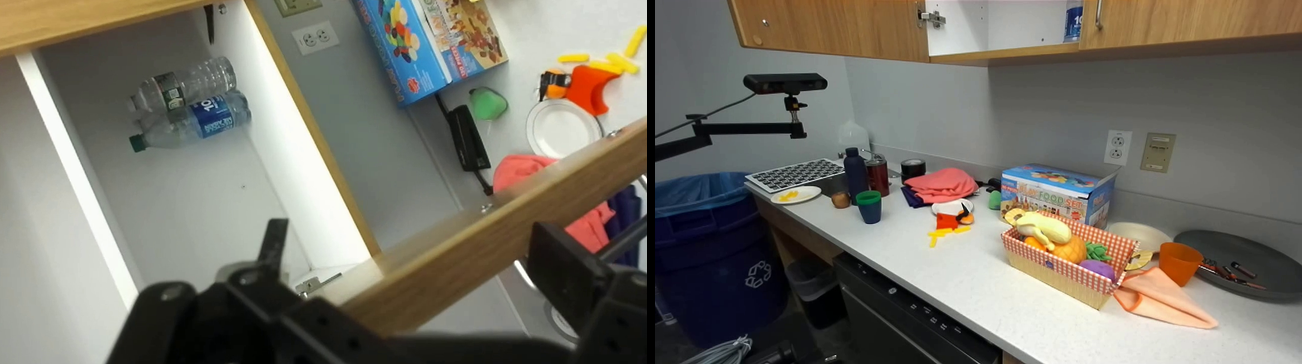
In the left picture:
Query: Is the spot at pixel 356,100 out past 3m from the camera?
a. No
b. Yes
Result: a. No
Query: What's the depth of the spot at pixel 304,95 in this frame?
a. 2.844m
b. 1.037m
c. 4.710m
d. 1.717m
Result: b. 1.037m
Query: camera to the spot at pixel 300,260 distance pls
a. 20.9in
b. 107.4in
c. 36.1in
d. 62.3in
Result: c. 36.1in
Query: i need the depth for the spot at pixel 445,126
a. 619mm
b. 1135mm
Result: b. 1135mm
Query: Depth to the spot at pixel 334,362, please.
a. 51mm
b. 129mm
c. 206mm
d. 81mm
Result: d. 81mm
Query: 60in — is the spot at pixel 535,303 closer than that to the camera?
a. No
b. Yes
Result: b. Yes
